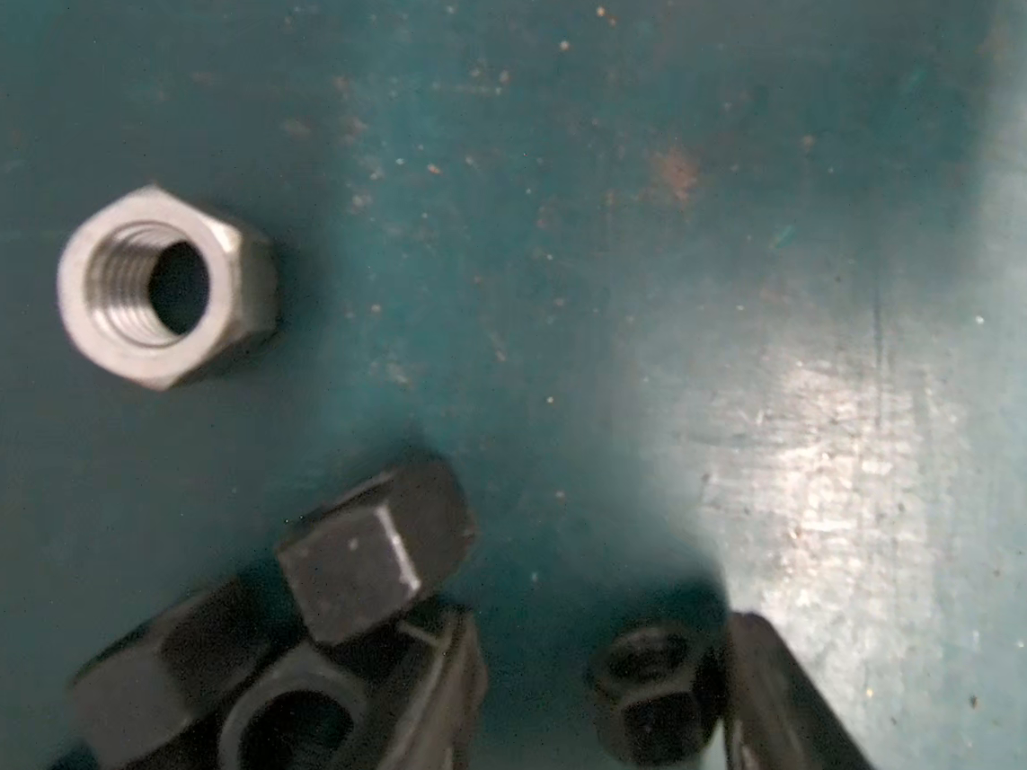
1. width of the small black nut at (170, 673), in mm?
13 millimeters
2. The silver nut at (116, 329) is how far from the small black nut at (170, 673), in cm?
4.2 centimeters
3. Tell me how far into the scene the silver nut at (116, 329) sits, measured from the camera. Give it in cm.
8.2 centimeters
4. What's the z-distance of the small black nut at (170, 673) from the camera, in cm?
7.4 centimeters
